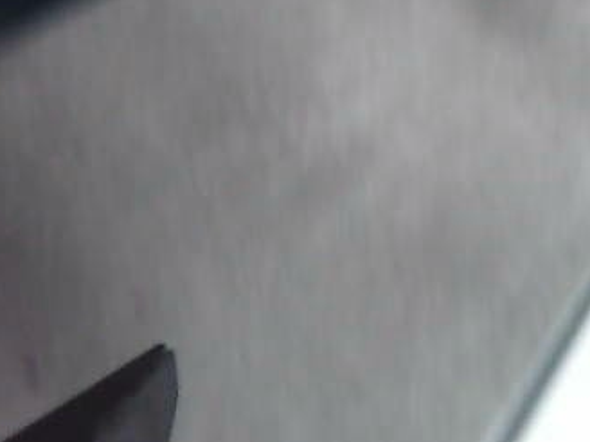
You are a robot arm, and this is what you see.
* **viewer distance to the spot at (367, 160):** 39.0 centimeters.
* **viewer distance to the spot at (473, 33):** 44.6 centimeters.
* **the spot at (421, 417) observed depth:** 35.4 centimeters.
